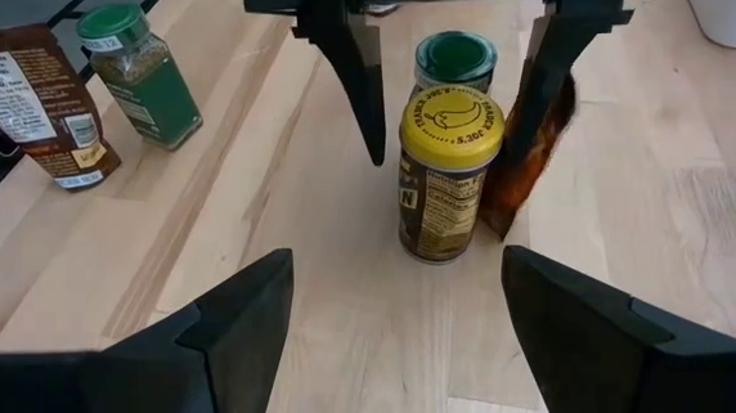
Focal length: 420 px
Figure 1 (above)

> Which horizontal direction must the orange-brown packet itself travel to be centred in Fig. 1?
Right.
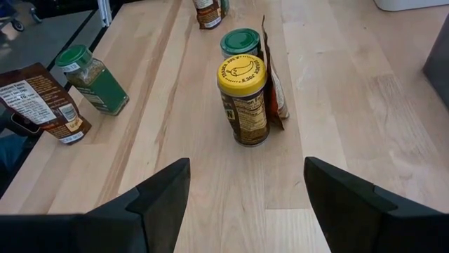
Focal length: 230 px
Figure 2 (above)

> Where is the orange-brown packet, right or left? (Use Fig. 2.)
Left.
